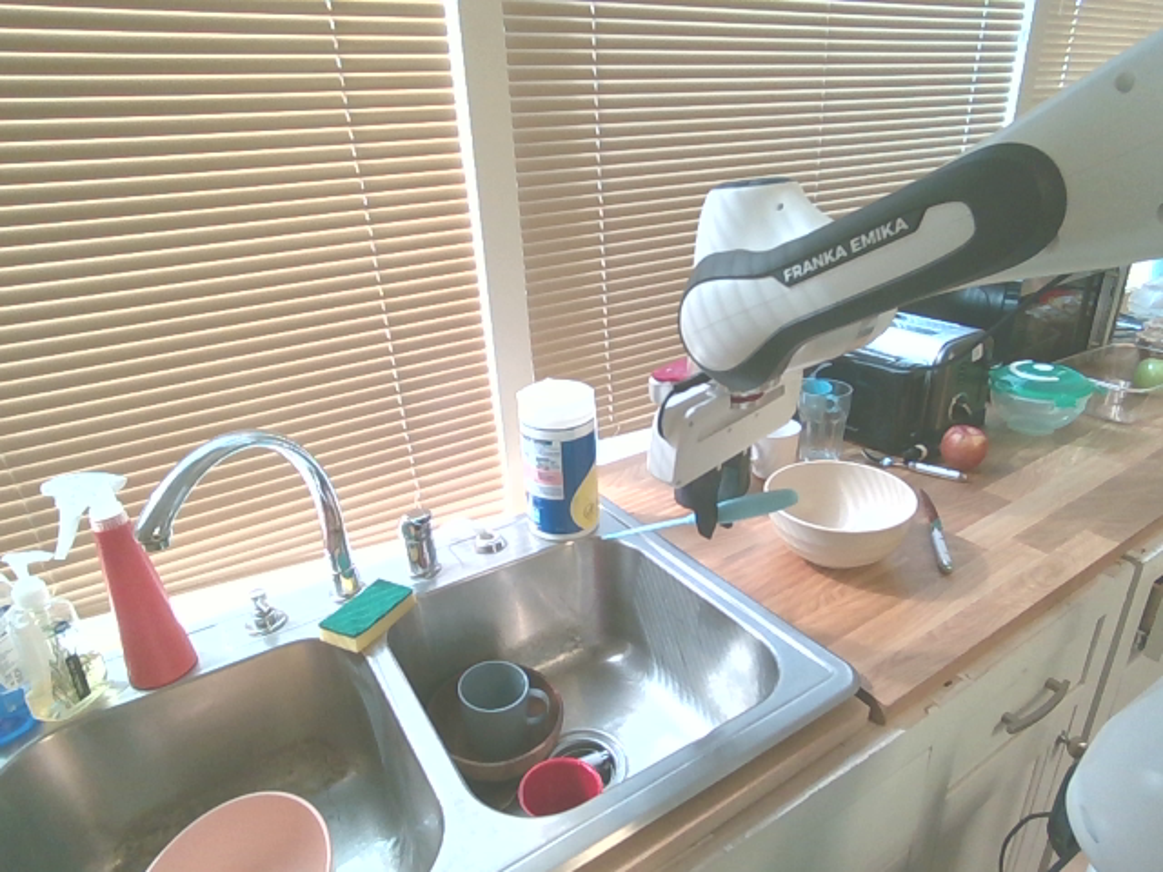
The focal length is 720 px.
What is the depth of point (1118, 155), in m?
0.345
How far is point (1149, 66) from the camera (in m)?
0.338
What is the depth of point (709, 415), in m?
0.649
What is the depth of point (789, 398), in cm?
74.7
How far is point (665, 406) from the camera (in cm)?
62.4
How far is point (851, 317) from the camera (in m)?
0.440
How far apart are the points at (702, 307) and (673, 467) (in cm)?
17.8
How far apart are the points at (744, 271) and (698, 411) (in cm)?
17.4
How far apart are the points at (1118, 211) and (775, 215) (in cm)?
25.4
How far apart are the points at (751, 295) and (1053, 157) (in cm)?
17.8
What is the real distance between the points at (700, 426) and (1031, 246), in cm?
31.4
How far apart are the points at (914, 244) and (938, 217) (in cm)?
1.8
